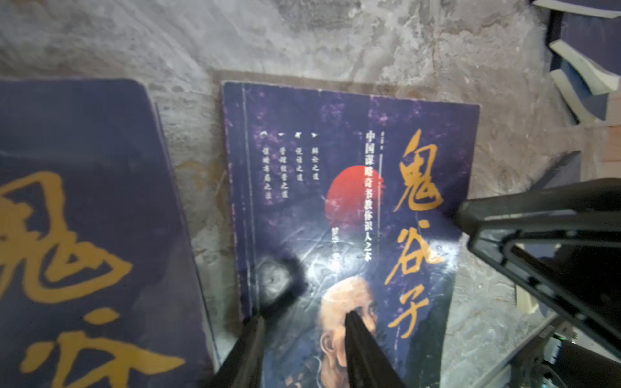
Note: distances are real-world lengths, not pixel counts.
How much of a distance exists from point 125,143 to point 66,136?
0.013 metres

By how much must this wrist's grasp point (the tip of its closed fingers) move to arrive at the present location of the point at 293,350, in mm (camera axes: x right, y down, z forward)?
(-6, 21, 15)

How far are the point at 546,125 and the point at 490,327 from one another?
9.04 inches

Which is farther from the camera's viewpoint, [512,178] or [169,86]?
[512,178]

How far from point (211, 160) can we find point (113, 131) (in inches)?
1.39

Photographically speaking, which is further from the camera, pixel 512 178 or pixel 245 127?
pixel 512 178

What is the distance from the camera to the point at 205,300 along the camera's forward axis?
0.331 feet

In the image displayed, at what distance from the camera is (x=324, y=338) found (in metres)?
0.117

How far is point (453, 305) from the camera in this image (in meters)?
0.198

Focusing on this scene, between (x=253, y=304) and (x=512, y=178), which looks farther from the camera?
(x=512, y=178)

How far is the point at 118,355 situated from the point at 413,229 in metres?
0.152

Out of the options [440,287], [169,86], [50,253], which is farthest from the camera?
[440,287]

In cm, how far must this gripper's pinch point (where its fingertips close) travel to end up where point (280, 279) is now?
2.0

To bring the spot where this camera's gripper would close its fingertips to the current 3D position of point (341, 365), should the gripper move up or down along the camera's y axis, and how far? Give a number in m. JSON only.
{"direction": "down", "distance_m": 0.039}

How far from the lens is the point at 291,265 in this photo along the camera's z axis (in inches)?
4.13

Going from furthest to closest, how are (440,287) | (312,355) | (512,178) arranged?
(512,178), (440,287), (312,355)

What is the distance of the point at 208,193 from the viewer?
0.320 feet

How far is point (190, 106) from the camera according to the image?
0.092 metres

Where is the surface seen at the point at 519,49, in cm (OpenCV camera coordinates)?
(21.0, -13.7, 21.2)

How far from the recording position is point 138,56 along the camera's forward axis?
8.3cm

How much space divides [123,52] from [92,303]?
8.3 cm

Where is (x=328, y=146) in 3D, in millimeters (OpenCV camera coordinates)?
(11, -23, 105)

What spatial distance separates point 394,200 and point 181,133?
114 mm

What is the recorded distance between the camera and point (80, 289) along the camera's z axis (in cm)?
6.9

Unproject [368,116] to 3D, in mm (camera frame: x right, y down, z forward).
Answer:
(33, -39, 112)

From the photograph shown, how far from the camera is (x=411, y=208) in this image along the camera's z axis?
5.31 inches

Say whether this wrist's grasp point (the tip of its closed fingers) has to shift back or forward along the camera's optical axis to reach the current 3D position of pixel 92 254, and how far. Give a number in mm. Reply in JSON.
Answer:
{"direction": "back", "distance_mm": 27}
